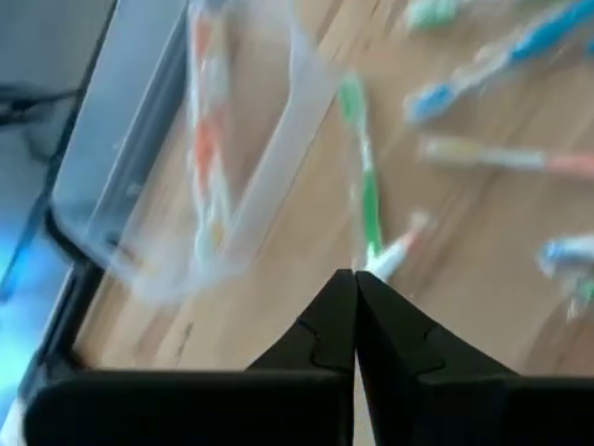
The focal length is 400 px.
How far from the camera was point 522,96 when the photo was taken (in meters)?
0.23

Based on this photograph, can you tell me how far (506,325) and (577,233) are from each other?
0.07 metres

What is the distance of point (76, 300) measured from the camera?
1.302 ft

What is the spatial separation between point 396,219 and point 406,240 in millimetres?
15

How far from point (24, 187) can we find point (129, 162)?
6.235 feet

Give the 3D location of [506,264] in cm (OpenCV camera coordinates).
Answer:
(12.7, 2.5, 23.6)

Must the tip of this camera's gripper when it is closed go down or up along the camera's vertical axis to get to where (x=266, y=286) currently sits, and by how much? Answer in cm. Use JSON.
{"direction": "down", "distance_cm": 3.0}

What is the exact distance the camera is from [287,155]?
304 millimetres

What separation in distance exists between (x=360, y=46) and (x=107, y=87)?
0.599 feet

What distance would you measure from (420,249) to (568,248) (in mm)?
84

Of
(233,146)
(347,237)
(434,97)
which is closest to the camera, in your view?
(434,97)

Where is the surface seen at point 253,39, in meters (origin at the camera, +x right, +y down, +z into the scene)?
(-0.034, -0.144, 0.316)

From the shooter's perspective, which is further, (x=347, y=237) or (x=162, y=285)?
(x=162, y=285)

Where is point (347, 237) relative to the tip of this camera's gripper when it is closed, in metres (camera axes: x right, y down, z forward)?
(0.020, -0.010, 0.174)

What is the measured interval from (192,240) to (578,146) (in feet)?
0.94

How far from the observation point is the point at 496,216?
0.24m

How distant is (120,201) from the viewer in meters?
0.36

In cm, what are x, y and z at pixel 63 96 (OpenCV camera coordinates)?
(-98.9, -53.9, 174.3)

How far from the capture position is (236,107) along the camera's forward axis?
1.061ft

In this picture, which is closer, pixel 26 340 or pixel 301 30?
pixel 301 30

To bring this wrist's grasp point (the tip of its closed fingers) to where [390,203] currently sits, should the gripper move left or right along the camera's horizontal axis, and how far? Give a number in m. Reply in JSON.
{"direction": "right", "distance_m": 0.048}

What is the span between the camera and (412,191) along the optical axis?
26.1cm

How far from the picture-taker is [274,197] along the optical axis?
0.31 metres

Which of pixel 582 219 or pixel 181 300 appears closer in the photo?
pixel 582 219

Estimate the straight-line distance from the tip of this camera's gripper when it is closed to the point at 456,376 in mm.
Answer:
54

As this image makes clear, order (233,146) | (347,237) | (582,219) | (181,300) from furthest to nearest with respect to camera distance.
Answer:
(181,300), (233,146), (347,237), (582,219)

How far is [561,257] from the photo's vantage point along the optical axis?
222mm
